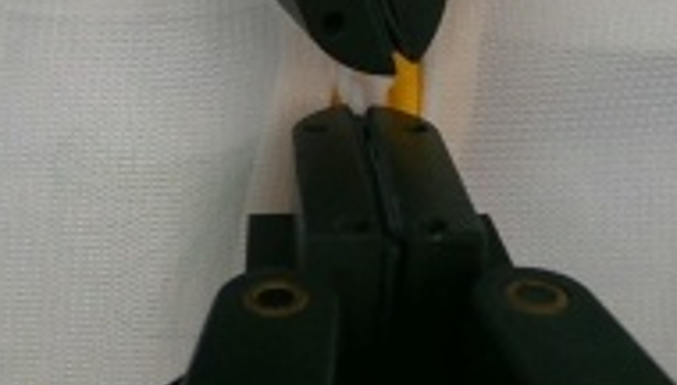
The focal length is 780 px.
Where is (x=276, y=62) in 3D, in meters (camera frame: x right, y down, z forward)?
(-0.009, -0.019, 0.112)

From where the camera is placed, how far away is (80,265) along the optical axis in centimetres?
11.1

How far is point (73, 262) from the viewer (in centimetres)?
11.1

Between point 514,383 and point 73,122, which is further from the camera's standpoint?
point 73,122

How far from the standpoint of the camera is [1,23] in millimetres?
107

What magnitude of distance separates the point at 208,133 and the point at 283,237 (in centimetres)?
3.7

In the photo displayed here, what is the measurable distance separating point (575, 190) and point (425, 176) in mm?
49

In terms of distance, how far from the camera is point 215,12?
0.363 ft

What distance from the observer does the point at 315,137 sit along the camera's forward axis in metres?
0.087

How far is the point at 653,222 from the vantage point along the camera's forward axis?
4.74 inches

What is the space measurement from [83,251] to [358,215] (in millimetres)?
57

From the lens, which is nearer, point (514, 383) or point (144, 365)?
point (514, 383)

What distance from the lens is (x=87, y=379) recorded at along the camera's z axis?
112 millimetres

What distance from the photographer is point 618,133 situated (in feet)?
0.390

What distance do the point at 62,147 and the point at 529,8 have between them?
7.2cm

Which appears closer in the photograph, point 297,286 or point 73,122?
point 297,286

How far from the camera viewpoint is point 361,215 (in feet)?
0.225

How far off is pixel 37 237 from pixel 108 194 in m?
0.012

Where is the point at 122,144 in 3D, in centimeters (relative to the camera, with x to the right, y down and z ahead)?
(-3.1, -0.7, 11.1)

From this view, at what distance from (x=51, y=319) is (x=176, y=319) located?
0.058ft

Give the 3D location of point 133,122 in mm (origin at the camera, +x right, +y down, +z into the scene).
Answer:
(-30, -10, 111)
